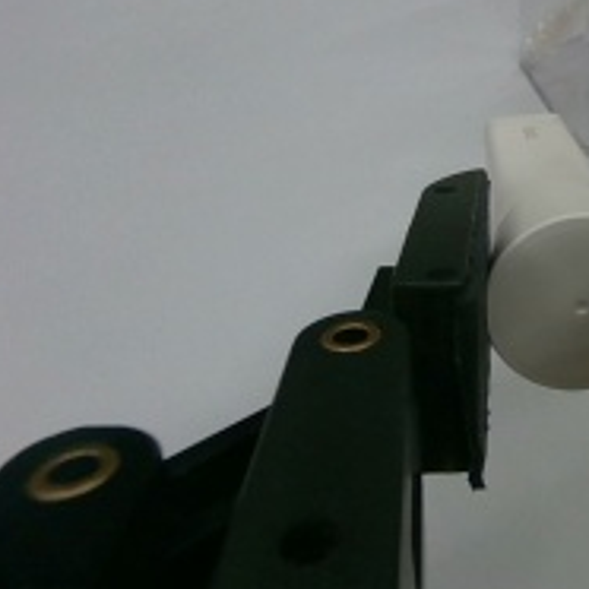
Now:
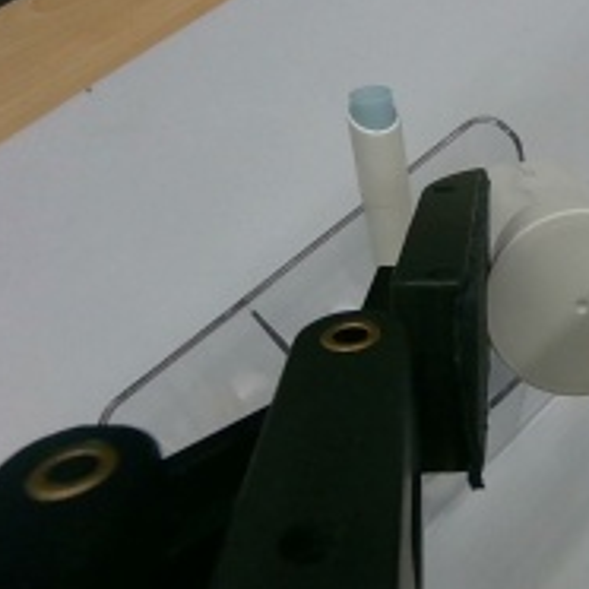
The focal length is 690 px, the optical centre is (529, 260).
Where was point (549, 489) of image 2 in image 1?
out of view
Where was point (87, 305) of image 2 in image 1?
out of view
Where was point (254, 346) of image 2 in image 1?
out of view
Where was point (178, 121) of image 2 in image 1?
out of view
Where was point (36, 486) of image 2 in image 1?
on the gripper
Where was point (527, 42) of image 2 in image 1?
out of view
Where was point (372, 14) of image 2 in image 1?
out of view
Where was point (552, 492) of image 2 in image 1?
out of view
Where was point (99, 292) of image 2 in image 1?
out of view
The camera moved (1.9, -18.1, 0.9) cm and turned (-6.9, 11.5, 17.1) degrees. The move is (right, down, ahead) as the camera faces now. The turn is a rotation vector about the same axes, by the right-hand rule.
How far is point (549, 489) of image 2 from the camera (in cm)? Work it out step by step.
Match in image 1: out of view, so can't triangulate
Estimated depth ≈ 25.4 cm
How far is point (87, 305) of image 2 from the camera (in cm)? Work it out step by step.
Match in image 1: out of view, so can't triangulate
Estimated depth ≈ 27.7 cm
